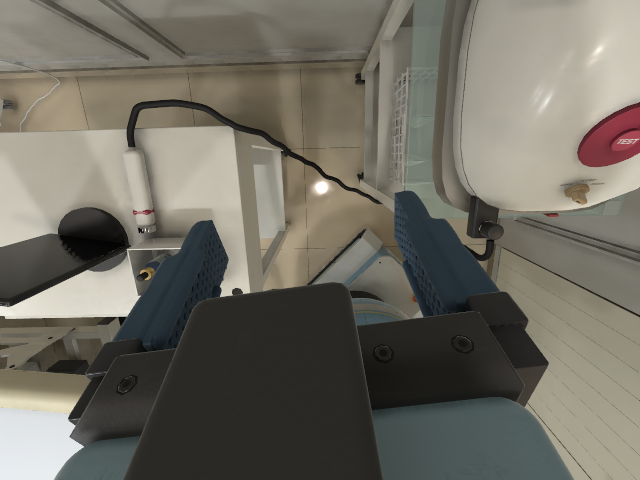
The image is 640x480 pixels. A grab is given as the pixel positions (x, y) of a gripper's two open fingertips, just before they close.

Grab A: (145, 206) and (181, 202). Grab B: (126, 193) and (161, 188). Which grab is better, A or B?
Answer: B

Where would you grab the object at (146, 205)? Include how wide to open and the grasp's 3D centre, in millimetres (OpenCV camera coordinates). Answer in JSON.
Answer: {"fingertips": [[126, 193], [161, 188]], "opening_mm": 75, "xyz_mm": [-355, -99, 584]}

